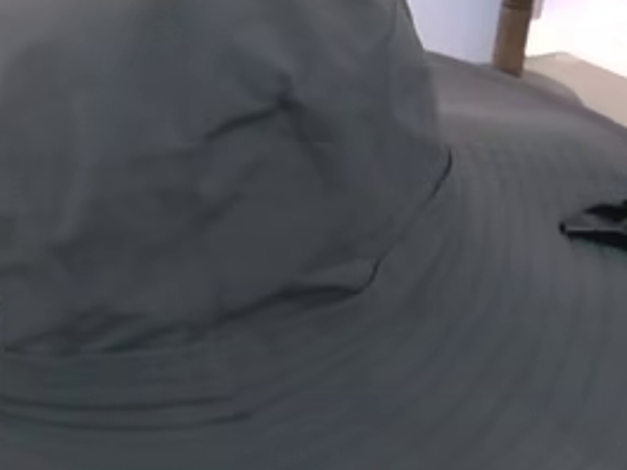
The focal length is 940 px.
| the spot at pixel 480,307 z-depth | 26.1 cm |
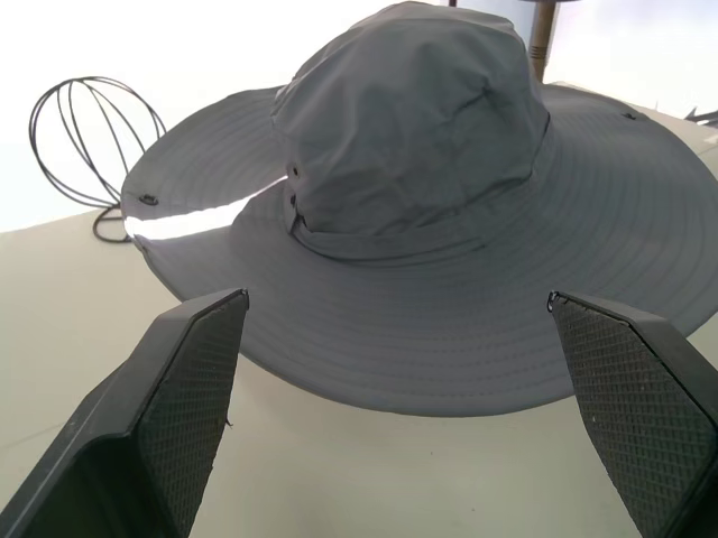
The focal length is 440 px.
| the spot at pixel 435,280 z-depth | 18.0 cm |
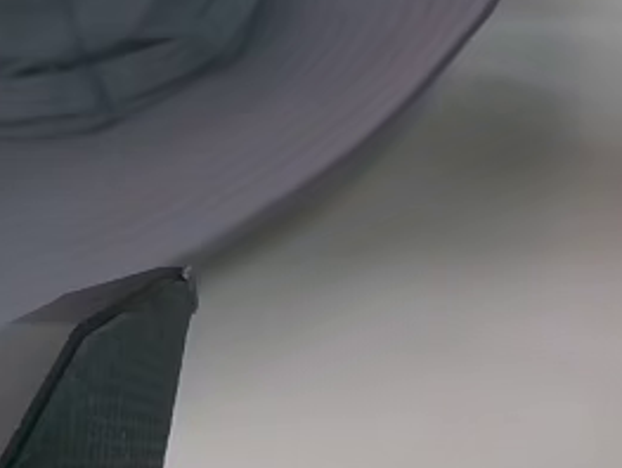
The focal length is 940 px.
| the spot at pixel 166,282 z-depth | 9.7 cm |
